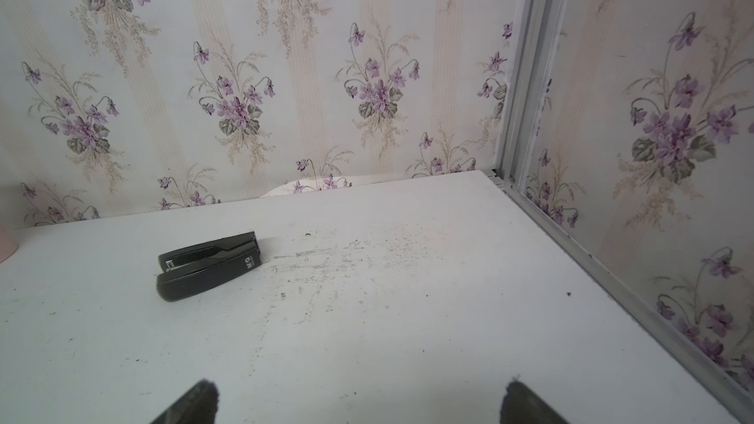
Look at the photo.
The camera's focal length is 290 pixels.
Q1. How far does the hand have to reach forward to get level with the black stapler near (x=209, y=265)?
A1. 19.5 centimetres ahead.

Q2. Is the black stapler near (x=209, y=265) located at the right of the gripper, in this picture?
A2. No.

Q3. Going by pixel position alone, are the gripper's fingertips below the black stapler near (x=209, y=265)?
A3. Yes.

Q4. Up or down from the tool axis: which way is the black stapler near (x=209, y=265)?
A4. The gripper should go down.

